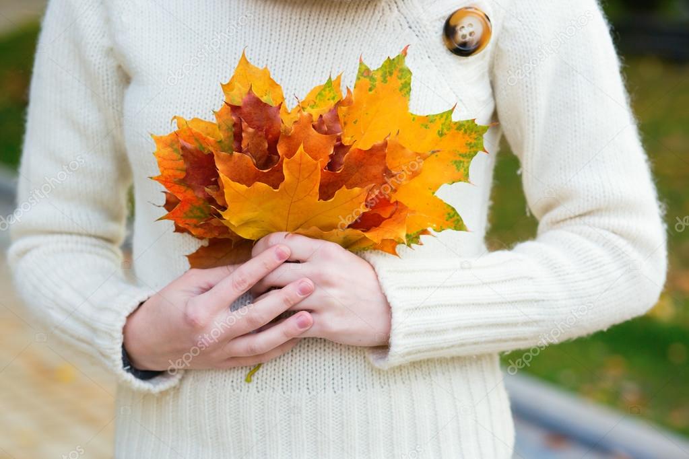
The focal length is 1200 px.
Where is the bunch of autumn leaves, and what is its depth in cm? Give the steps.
Pixel: (312, 164)
Opposite edges: (155, 178), (481, 148)
Size in the image = sqrt((481 - 155)^2 + (178 - 148)^2) = 327 px
True size ≈ 26.5 cm
Distance from the camera = focal length * true size / size in the image = 1200 * 26.5 / 327 = 97.2 cm
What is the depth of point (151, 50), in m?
1.09
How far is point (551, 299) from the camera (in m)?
1.06
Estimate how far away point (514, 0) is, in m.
1.06
